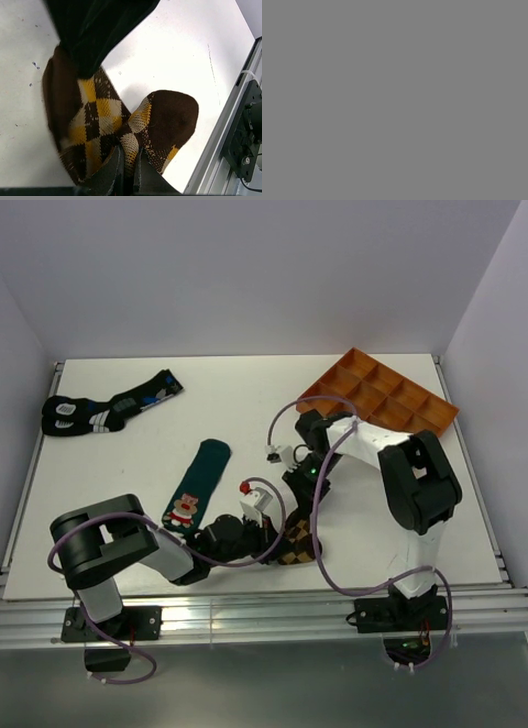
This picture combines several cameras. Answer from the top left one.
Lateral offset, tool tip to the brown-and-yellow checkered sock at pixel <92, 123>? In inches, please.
left by 1.2
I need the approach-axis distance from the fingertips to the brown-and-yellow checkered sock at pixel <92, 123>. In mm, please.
15
